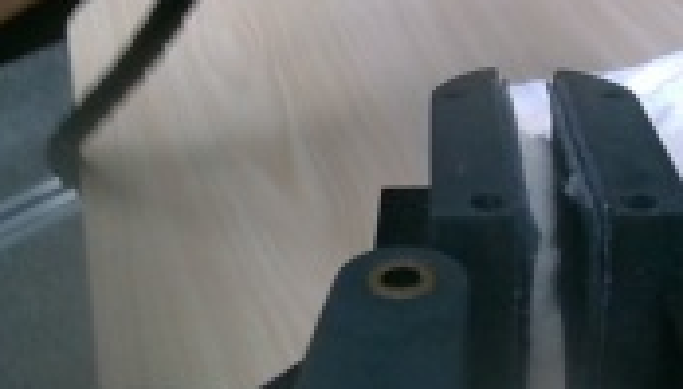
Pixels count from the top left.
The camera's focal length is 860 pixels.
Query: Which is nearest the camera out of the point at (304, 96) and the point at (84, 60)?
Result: point at (304, 96)
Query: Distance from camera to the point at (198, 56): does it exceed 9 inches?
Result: yes
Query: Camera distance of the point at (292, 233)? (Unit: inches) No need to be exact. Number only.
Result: 11
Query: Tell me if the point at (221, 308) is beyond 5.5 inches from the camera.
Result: yes
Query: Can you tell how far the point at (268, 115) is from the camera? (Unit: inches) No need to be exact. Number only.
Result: 13
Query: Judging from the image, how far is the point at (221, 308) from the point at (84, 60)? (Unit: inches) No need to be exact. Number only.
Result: 7
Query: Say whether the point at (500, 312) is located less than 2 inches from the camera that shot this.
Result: no
